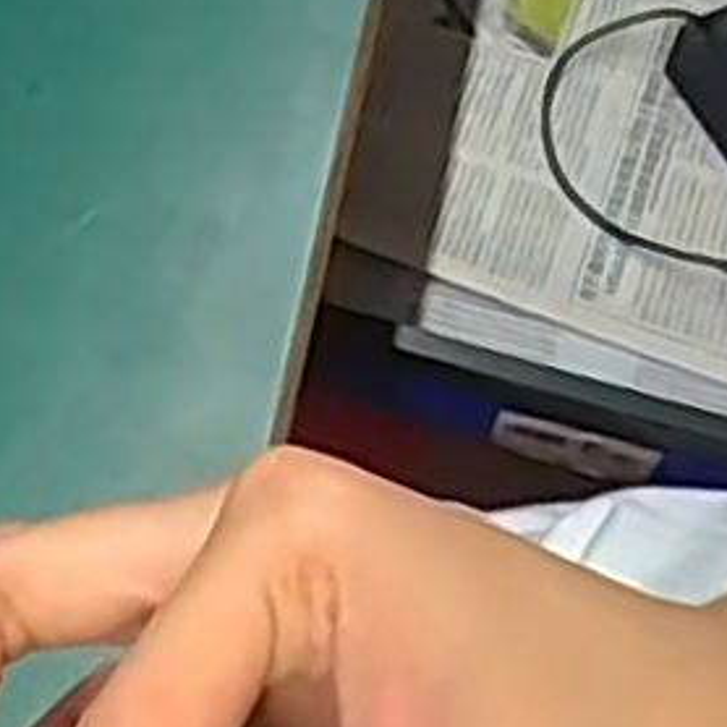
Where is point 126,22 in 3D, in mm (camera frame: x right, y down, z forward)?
(-62, -89, 430)

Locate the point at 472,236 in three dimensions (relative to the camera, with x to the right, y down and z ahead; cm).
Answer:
(4.5, -5.3, 70.7)

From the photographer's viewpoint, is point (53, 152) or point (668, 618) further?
point (53, 152)

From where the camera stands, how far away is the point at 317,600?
8.43 inches

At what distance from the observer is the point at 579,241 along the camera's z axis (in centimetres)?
71.2

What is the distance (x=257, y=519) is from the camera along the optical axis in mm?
218

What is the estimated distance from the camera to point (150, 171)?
0.41m

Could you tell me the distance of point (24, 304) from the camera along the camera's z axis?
390mm

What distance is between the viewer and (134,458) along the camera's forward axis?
1.217 ft

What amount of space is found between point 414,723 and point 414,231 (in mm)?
492

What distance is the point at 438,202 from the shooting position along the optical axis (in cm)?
71.1

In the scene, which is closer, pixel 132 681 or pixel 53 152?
pixel 132 681

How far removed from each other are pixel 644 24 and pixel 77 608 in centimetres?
57.8

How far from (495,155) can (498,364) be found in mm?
158

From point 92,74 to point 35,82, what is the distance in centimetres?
1.5

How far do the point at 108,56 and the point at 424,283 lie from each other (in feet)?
0.94

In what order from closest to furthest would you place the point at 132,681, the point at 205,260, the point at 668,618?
1. the point at 132,681
2. the point at 668,618
3. the point at 205,260

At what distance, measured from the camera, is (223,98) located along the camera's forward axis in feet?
1.37

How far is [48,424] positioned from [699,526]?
23.9 cm

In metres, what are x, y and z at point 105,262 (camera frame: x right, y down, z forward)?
(-0.062, -0.024, 0.396)

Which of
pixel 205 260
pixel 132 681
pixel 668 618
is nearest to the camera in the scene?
pixel 132 681

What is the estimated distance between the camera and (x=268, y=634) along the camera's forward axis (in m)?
0.21

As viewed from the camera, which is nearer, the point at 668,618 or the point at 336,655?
the point at 336,655
